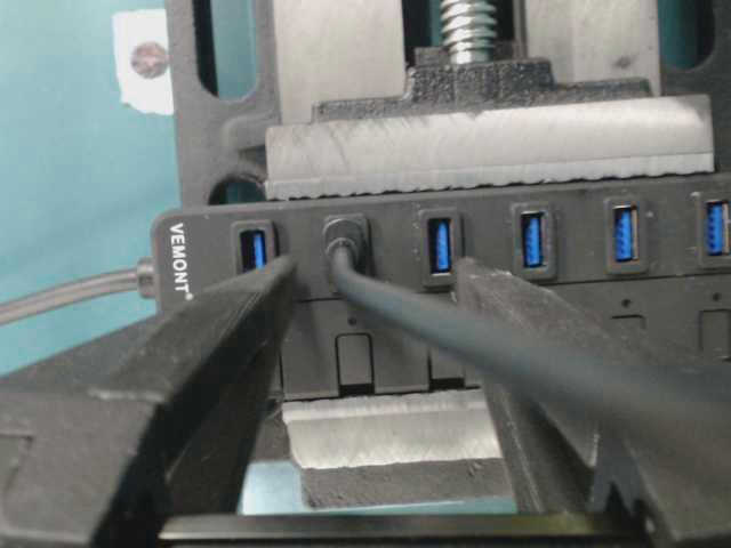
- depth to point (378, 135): 16.5 centimeters
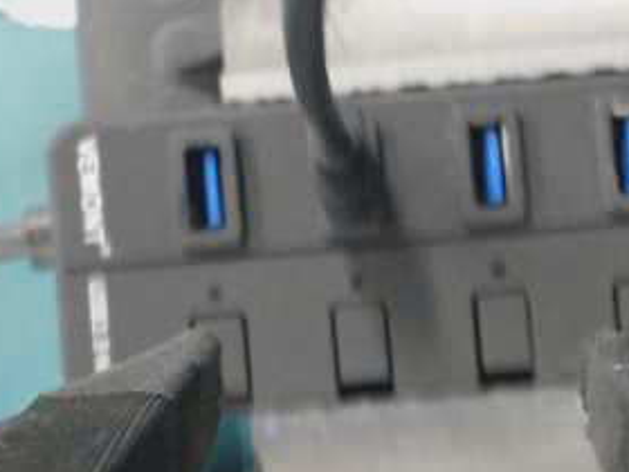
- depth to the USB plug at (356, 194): 20.3 centimeters
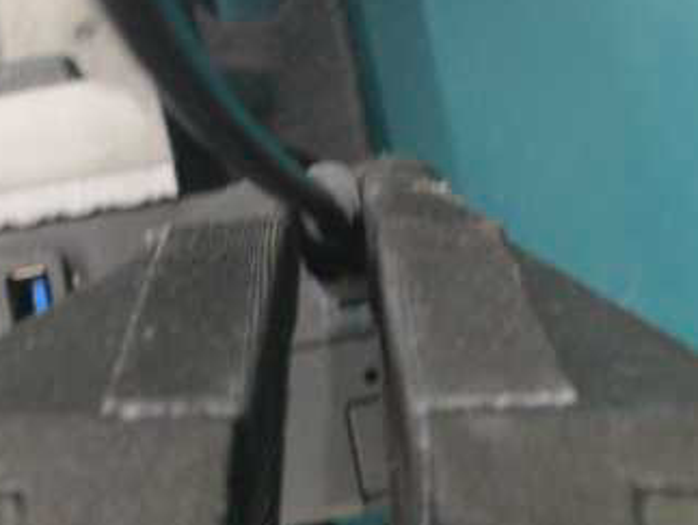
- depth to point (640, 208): 24.2 centimeters
